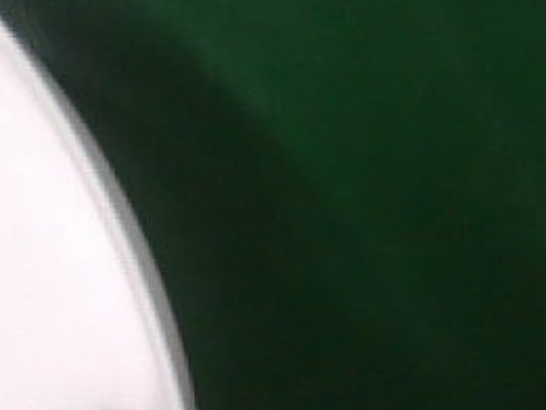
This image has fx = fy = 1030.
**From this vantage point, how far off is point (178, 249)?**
19.7 cm

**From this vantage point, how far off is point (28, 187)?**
13.2 cm

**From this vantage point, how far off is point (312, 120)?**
18.8 cm

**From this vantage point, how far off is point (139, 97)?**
19.8 cm

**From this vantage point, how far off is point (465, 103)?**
18.4 cm

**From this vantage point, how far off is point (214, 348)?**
19.7 cm

